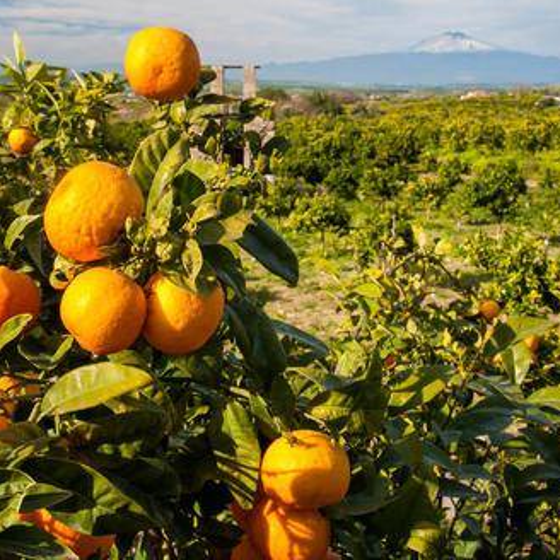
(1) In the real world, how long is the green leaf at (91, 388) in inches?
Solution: approximately 3.4 inches
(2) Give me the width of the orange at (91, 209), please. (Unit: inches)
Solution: approximately 3.2 inches
